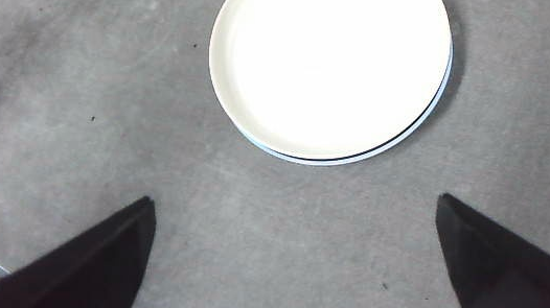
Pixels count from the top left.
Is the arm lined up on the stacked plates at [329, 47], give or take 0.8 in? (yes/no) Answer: no
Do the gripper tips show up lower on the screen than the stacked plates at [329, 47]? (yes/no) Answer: yes
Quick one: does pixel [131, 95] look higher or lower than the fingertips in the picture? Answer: higher
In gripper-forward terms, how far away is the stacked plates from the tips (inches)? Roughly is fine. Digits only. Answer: 12
